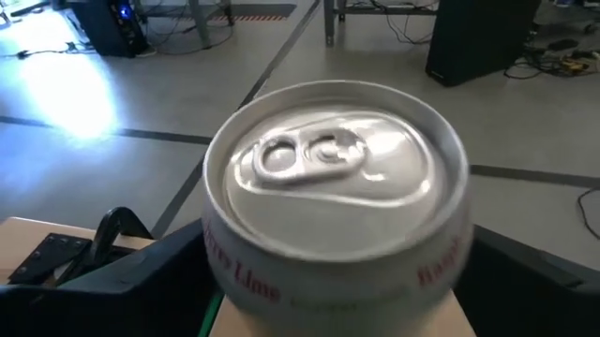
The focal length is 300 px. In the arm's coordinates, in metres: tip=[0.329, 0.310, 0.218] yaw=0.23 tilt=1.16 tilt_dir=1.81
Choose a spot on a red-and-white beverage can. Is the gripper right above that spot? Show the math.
Red-and-white beverage can: at (334, 178)
Going straight down, the gripper lands at: (330, 224)
Offset right in the picture: about -0.001 m
Offset up in the picture: about -0.013 m (as if seen from straight overhead; perspective puts the point's pixel above the landing spot)
Picture right, in the arm's axes = (cos(yaw), sin(yaw)) = (cos(0.23), sin(0.23)) = (0.974, 0.228)
Picture up, in the arm's axes = (-sin(yaw), cos(yaw)) = (-0.228, 0.974)
Move = offset right * picture right + offset up * picture up = -0.001 * (0.974, 0.228) + (-0.013) * (-0.228, 0.974) = (0.002, -0.013) m
New position = tip + move = (0.329, 0.310) + (0.002, -0.013) = (0.331, 0.297) m
Distance to move = sqrt(0.002^2 + (-0.013)^2) = 0.013 m
Lined up (within 0.02 m)? 0.013 < 0.02, so yes
